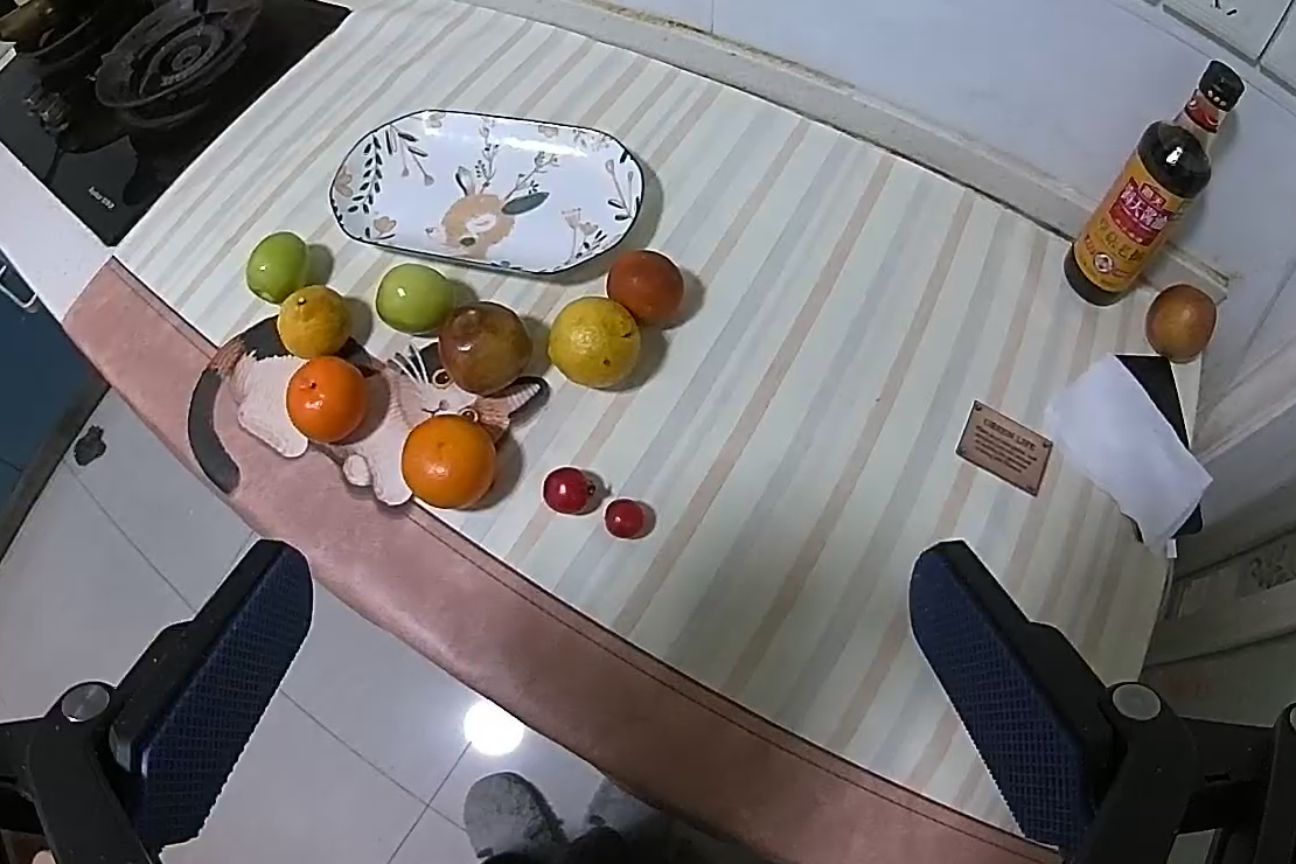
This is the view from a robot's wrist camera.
| the lemon near [592, 334]_width | 0.061 meters |
| the plate or the bottle in front | The bottle |
| depth of the lemon near [592, 334] | 0.476 meters |
